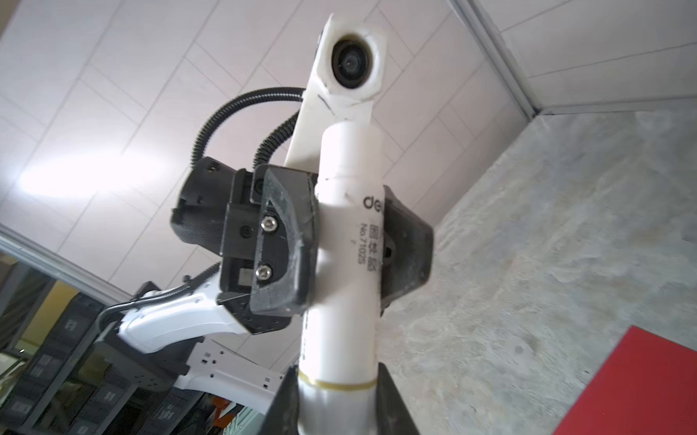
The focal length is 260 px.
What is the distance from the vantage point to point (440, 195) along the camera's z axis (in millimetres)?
754

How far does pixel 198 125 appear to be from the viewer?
1.934ft

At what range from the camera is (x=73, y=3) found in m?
0.49

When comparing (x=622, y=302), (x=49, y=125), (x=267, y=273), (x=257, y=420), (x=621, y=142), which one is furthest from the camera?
(x=257, y=420)

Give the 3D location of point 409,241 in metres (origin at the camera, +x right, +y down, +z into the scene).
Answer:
(0.018, 0.007, 0.078)

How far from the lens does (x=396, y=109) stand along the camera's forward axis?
0.67 m

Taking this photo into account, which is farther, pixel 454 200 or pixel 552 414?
pixel 454 200

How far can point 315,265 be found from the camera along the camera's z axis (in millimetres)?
69

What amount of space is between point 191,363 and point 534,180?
0.69 metres

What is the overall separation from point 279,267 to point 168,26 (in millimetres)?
665

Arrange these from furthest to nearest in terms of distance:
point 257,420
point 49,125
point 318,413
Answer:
point 257,420 → point 49,125 → point 318,413

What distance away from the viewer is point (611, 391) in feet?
0.99

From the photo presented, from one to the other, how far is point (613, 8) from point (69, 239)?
3.769 ft

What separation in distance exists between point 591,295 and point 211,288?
483 millimetres

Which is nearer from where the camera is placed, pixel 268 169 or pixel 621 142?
pixel 268 169

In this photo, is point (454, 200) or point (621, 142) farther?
point (454, 200)

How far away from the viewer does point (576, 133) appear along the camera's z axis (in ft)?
1.83

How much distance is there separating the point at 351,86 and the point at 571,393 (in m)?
0.41

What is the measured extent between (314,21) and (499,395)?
72.5cm

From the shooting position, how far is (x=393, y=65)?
63.6 cm

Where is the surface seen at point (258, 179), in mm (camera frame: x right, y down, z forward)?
(-47, -18, 132)

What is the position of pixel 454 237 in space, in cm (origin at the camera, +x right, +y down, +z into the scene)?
(24.3, 4.7, 62.4)

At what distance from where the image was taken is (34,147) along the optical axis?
0.53 metres
